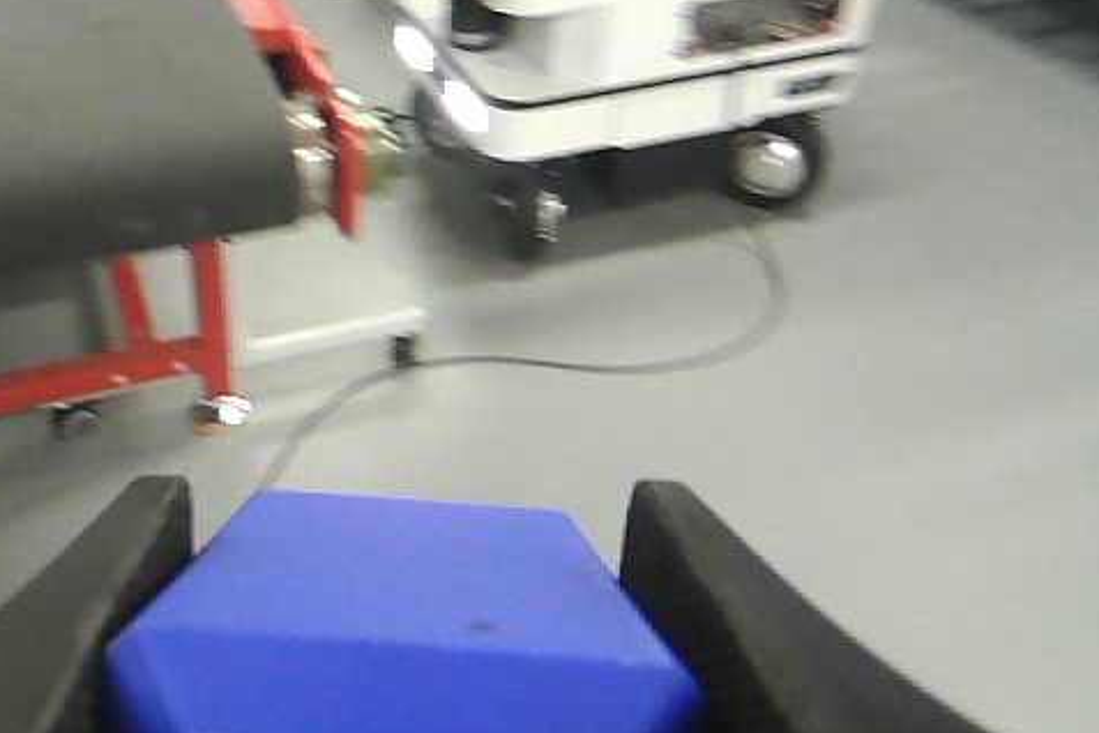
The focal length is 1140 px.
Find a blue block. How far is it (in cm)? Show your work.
Position in the image: (372, 683)
Opposite edges: (111, 681), (694, 681)
Apparent size = 694 - 111 = 583 px
True size ~ 4.7 cm
Distance from the camera = focal length * true size / apparent size = 1140 * 4.7 / 583 = 9.2 cm
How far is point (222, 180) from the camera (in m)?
0.745
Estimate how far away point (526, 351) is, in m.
1.797
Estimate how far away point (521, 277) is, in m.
1.965
